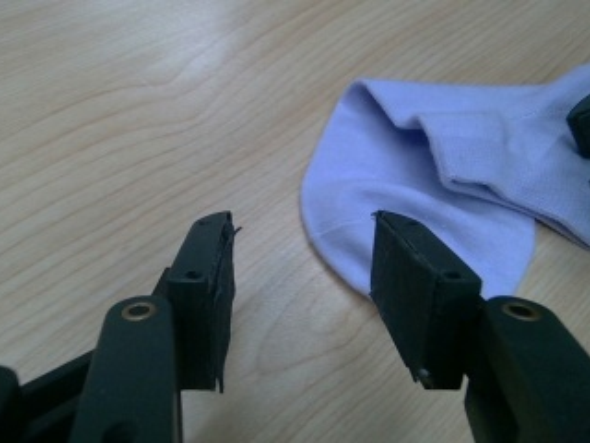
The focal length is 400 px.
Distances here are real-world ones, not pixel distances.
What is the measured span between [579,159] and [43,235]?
0.194 meters

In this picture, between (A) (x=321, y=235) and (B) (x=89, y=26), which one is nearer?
(A) (x=321, y=235)

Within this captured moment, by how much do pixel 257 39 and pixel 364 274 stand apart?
0.413 ft

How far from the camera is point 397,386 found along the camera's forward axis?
0.116 metres

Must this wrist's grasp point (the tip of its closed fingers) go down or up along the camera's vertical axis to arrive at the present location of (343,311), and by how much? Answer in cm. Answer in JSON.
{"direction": "down", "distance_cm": 2.1}

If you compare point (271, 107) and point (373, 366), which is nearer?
point (373, 366)

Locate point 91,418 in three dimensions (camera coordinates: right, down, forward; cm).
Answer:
(-2.5, 2.4, 4.6)

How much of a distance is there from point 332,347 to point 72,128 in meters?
0.127

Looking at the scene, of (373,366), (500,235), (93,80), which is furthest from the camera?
(93,80)

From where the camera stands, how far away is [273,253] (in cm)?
13.2

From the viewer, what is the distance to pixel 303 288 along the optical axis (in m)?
0.127

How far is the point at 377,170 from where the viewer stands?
0.493ft

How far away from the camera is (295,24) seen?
0.197m

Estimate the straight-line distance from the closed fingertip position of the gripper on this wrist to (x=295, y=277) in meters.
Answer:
0.020

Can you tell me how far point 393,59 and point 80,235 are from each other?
0.510 feet

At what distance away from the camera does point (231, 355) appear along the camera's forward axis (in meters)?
0.114

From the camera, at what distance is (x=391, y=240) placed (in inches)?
3.49

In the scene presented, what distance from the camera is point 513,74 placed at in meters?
0.193

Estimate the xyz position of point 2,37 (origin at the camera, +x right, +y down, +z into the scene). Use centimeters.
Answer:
(-13.6, -8.5, 17.3)

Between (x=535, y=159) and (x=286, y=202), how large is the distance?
96 mm

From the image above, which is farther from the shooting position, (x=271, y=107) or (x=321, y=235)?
(x=271, y=107)

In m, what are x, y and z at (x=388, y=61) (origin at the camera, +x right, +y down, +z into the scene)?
(0.043, -0.074, 0.189)

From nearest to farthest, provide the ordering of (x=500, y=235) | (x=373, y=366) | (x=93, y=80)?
(x=373, y=366), (x=500, y=235), (x=93, y=80)

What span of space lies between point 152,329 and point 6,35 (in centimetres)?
18.9

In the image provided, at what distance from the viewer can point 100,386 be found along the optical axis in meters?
0.050

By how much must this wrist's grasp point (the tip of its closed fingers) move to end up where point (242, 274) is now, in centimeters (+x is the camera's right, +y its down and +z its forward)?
(-1.8, 1.0, 1.5)

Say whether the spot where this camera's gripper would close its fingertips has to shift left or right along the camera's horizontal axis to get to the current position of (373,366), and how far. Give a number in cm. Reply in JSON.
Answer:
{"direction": "right", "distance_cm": 2.2}
